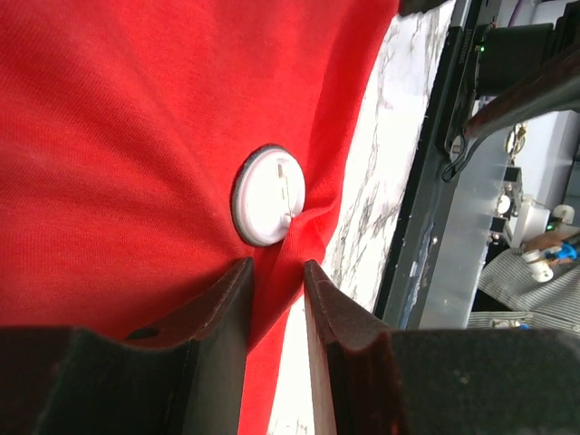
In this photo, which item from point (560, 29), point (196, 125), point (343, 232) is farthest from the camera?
point (560, 29)

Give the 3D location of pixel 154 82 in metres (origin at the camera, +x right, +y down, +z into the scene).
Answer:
(-0.039, -0.039, 0.099)

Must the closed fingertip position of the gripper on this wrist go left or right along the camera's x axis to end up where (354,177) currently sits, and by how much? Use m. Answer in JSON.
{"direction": "right", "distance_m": 0.045}

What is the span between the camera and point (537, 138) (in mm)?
1823

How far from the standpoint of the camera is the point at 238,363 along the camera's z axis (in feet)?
0.350

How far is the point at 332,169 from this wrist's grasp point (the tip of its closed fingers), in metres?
0.055

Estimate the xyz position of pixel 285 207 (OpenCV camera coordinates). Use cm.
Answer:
(-0.3, -0.6, 15.4)

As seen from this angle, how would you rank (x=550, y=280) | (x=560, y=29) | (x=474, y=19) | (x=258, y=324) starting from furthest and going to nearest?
(x=550, y=280), (x=474, y=19), (x=560, y=29), (x=258, y=324)

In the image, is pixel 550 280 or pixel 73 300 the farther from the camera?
pixel 550 280

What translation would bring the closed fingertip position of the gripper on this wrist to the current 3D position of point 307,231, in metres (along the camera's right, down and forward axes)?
(0.013, -0.014, 0.012)

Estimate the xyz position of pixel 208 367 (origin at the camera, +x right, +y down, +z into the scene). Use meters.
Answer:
(-0.017, 0.029, 0.071)

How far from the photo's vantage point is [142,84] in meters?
0.094

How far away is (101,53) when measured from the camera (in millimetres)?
83

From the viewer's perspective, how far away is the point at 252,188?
0.138 meters

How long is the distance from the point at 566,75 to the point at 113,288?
0.130 meters

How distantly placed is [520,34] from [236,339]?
365 mm

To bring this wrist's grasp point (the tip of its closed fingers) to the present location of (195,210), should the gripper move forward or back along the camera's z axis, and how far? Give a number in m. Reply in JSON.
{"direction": "back", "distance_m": 0.033}

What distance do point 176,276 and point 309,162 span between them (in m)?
0.084

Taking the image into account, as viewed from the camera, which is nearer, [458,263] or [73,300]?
[73,300]

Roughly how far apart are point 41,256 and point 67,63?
4.5 cm

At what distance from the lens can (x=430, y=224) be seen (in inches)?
14.50

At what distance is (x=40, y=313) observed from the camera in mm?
88

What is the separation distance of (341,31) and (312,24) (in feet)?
0.076

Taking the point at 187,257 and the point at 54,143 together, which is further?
the point at 187,257

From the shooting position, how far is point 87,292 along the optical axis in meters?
0.096

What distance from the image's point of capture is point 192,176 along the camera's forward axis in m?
0.111

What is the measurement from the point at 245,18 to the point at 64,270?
0.318 feet
